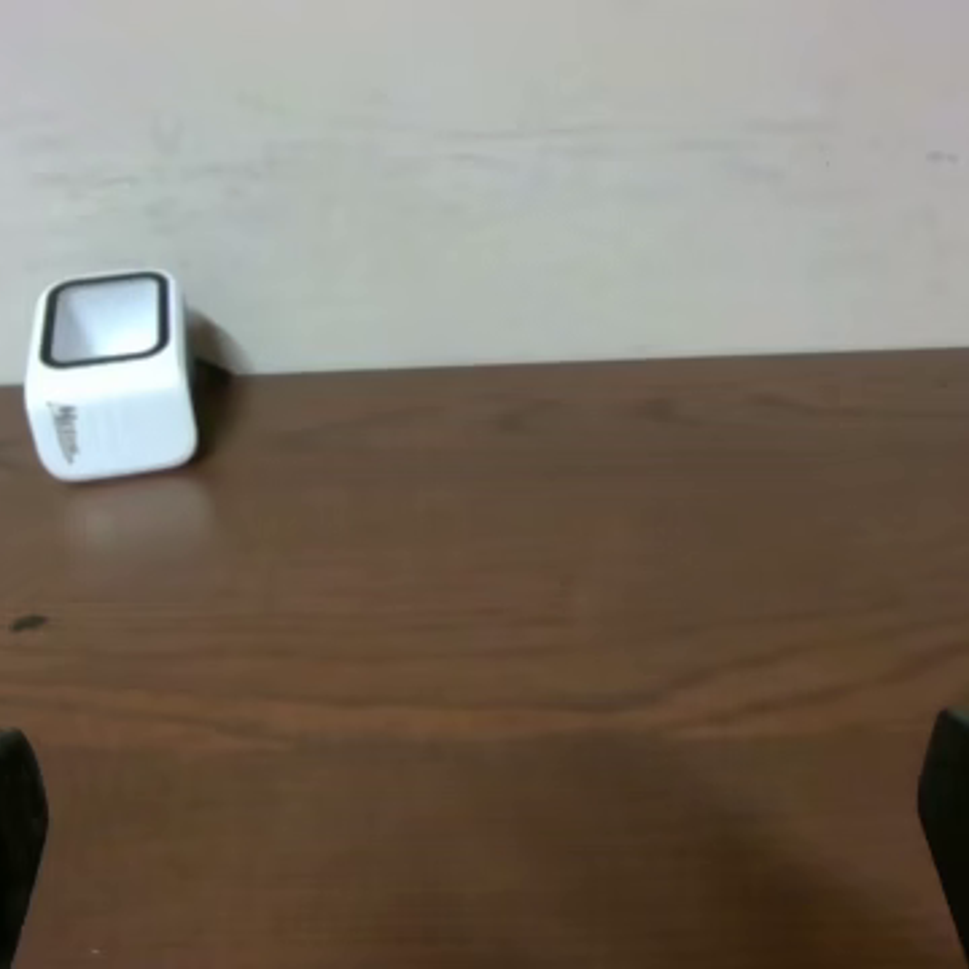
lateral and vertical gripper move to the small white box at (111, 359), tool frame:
19.8 cm to the left, then 6.7 cm down
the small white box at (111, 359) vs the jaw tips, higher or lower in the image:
higher
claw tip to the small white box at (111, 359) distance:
44.4 cm
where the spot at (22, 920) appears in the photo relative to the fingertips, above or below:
below
